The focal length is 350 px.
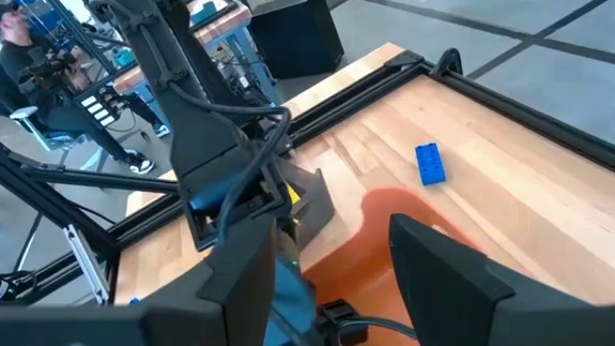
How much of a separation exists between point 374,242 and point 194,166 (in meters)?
0.227

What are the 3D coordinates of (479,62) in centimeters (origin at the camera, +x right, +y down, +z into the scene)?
(103.8, -66.5, 205.9)

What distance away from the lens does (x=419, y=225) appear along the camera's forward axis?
0.304ft

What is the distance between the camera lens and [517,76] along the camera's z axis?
1853mm

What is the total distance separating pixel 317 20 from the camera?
238.9cm

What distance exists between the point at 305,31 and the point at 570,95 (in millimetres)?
1636

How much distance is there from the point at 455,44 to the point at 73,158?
342.1 cm

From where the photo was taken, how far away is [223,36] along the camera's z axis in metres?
1.731

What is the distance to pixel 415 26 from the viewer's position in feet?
8.776

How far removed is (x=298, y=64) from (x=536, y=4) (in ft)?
5.432

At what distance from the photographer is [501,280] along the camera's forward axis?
63mm

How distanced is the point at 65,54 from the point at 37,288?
62.77 inches

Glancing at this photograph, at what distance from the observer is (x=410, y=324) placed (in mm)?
374

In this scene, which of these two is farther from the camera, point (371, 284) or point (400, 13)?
point (400, 13)

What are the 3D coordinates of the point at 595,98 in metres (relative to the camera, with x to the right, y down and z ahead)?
(1.312, -0.341, 1.560)

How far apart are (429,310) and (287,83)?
275.2 cm

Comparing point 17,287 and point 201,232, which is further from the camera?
point 17,287

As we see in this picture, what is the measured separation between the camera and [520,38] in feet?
6.794

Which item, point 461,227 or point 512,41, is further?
point 512,41

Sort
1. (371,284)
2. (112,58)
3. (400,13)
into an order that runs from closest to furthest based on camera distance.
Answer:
(371,284) → (112,58) → (400,13)

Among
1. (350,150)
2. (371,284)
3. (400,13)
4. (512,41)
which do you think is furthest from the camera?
(400,13)

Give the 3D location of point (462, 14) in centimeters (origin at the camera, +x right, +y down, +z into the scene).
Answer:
(115.8, -118.3, 254.0)

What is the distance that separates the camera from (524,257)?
380 millimetres
